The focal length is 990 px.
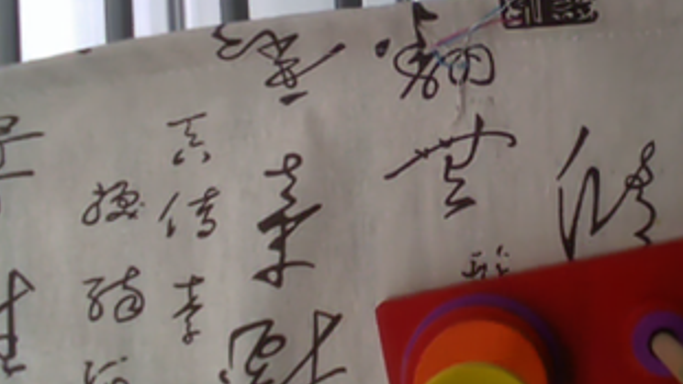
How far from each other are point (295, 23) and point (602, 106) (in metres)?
0.107

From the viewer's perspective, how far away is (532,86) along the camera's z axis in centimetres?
33.3

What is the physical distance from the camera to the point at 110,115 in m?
0.356

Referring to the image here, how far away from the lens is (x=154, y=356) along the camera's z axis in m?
0.357

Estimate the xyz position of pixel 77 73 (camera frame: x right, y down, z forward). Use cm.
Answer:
(-8.5, -3.9, 33.9)

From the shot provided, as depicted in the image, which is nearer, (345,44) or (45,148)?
(345,44)

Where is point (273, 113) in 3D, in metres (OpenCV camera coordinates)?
(-0.023, -0.027, 0.349)

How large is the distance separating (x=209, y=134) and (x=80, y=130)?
0.044 m

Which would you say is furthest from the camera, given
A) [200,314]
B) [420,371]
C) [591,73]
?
[200,314]

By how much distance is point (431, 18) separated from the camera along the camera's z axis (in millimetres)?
323

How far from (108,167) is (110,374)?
7.1 cm

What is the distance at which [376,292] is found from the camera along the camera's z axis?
0.345m

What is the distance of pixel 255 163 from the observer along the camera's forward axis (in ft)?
1.149

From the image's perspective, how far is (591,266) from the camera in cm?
32.2

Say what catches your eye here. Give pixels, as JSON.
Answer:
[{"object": "small purple ring", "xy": [666, 343]}, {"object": "orange ring", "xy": [484, 354]}]

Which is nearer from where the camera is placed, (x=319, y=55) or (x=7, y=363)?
(x=319, y=55)

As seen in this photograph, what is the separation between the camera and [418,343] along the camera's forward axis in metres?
0.318

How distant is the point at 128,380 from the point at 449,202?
125 mm
